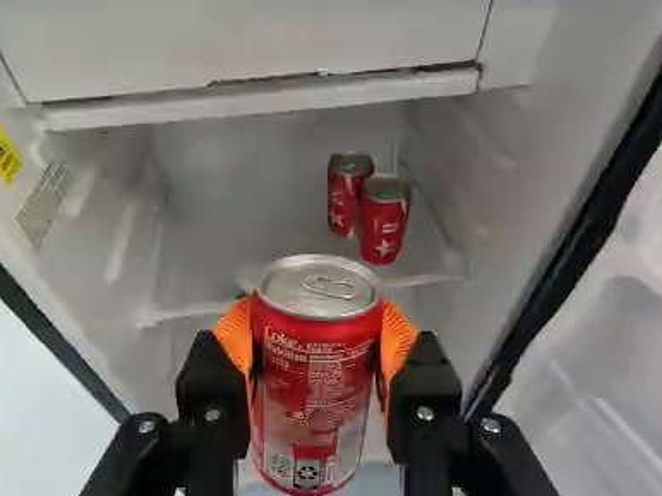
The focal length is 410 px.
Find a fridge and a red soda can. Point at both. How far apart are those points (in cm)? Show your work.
Fridge: at (107, 74), depth ≈ 26.8 cm
Red soda can: at (347, 169), depth ≈ 49.1 cm
Offset in the image plane ≈ 17.6 cm
Depth offset = 49.1 - 26.8 = 22.3 cm
Distance = √(offset in the image plane² + depth offset²) = √(17.6² + 22.3²) = 28.4 cm
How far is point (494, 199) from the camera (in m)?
0.410
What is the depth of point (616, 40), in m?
0.252
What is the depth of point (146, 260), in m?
0.490
